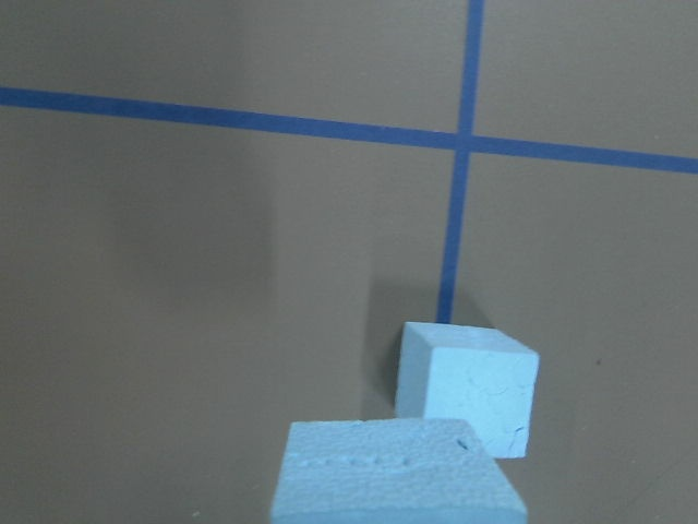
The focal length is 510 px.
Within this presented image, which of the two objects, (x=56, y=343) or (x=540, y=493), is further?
(x=540, y=493)

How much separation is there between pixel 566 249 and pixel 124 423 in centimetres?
29.9

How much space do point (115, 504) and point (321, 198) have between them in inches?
8.98

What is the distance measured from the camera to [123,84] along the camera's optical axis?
0.285 meters

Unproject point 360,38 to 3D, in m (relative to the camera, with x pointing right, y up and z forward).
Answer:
(0.007, 0.133, 0.299)

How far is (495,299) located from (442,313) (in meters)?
0.037

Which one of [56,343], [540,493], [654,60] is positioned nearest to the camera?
[56,343]

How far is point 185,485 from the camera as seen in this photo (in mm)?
317

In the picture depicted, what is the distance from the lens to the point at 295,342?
0.315 metres

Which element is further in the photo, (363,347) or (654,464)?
(654,464)

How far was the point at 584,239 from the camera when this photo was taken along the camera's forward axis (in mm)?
332

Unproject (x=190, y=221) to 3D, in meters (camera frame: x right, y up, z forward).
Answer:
(-0.094, 0.025, 0.299)

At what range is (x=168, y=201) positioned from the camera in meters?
0.296

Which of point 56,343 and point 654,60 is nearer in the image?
point 56,343

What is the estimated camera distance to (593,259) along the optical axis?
335 millimetres

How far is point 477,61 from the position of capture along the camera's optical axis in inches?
12.18

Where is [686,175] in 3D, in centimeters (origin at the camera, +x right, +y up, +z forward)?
(22.5, 5.9, 33.6)

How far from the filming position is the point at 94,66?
282 mm

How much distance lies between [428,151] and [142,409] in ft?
0.773

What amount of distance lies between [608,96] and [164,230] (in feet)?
0.947

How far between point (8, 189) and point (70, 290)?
6.6cm

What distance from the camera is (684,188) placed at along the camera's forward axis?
1.106 feet

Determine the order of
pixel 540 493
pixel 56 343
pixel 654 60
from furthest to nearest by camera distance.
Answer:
pixel 540 493
pixel 654 60
pixel 56 343
